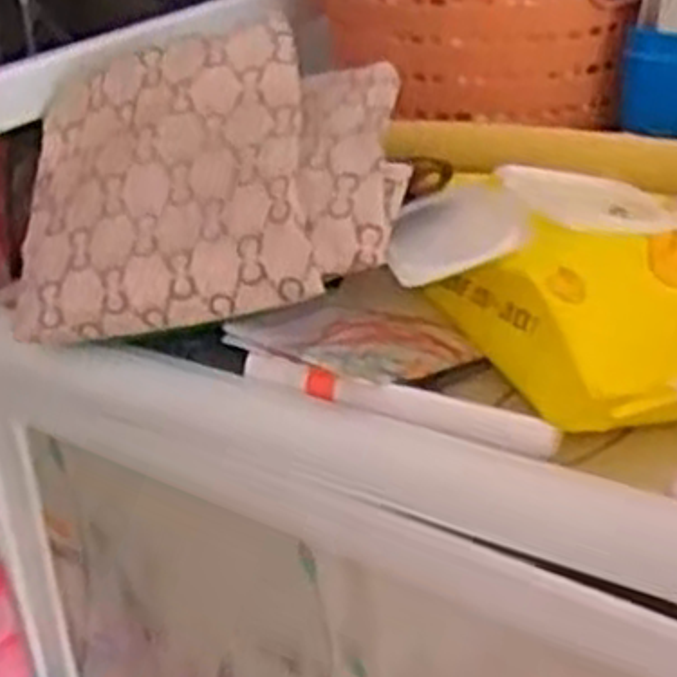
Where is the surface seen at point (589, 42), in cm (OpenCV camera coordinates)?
(11.5, -13.5, 59.8)

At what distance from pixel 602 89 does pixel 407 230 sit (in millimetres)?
161

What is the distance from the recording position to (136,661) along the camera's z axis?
1.910ft

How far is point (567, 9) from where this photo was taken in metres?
0.58

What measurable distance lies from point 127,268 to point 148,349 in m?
0.04

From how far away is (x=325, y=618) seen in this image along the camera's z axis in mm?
470

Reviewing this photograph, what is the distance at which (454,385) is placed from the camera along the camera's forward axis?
480 millimetres

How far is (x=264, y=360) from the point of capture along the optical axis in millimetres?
475

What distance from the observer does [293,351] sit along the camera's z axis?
0.47 metres

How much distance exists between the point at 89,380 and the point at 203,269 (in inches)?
3.17

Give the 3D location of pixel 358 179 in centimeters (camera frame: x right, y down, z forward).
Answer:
(0.7, -5.8, 47.6)

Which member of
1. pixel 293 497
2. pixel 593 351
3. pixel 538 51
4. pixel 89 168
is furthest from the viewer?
pixel 538 51

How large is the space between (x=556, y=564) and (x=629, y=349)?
0.07m

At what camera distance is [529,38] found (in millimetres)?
590

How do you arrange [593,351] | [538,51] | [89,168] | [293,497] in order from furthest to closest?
[538,51] → [89,168] → [293,497] → [593,351]

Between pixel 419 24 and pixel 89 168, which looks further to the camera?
pixel 419 24

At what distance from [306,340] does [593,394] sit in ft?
0.40

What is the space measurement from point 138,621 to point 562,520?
9.49 inches

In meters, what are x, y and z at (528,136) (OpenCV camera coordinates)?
(0.077, -0.081, 0.526)

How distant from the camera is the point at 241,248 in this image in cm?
47.4

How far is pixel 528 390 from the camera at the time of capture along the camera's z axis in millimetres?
448

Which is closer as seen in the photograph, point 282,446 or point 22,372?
point 282,446
